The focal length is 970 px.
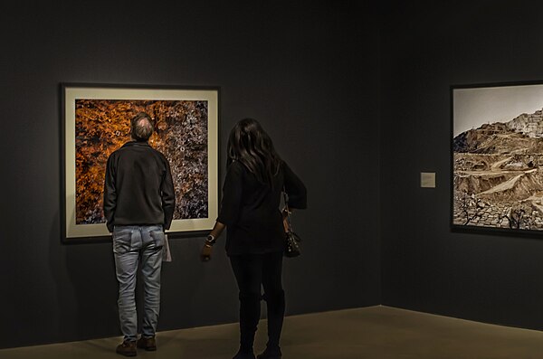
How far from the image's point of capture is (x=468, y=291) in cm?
730

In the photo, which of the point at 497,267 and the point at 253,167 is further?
the point at 497,267

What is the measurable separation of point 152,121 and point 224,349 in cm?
167

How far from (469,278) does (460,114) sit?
1.24 m

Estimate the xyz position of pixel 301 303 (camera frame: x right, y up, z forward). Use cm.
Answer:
(24, -97, 757)

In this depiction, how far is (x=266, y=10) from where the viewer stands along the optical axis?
732 cm

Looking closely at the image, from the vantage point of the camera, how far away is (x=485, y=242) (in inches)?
282

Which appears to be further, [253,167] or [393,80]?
[393,80]

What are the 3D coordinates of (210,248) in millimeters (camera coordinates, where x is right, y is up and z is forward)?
(-350, -394, 5539)

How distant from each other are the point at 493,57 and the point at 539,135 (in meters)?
0.70

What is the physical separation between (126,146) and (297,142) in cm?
180

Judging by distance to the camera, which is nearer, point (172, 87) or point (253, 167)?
point (253, 167)

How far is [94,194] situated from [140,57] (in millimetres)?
1018

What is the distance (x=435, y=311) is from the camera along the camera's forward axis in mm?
7531

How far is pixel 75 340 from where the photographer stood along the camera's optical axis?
259 inches

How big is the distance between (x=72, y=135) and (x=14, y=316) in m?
1.25

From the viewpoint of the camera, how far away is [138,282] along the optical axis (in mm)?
6855

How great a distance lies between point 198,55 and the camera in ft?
23.0

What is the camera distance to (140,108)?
22.1 ft

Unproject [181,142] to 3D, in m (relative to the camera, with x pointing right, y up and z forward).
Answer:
(-0.64, 0.26, 6.91)

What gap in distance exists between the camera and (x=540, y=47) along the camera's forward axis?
22.3 ft
